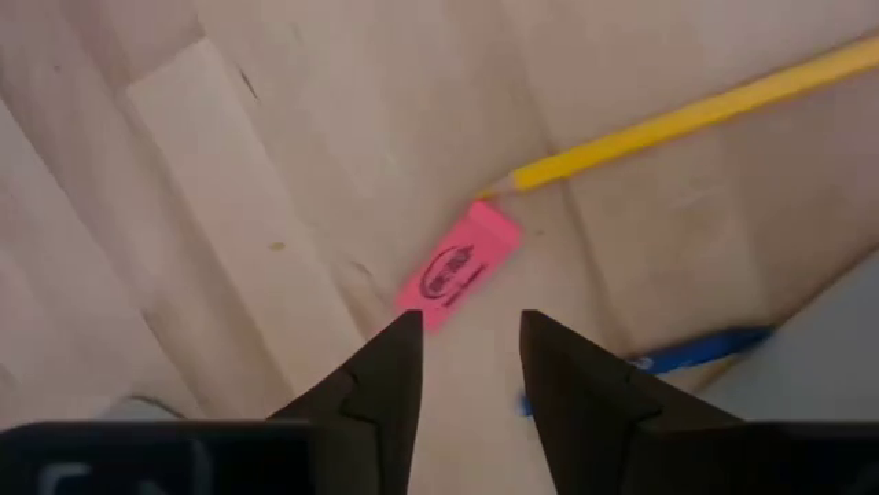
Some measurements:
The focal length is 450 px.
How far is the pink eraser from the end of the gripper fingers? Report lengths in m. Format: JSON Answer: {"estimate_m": 0.047}
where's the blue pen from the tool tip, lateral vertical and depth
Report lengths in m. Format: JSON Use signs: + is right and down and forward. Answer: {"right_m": 0.075, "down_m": 0.027, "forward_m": 0.031}
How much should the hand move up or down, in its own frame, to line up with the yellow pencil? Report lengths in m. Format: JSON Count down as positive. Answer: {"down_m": -0.048}
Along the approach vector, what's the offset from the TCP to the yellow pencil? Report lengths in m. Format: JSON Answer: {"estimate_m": 0.036}
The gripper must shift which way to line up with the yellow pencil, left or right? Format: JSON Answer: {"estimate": "right"}
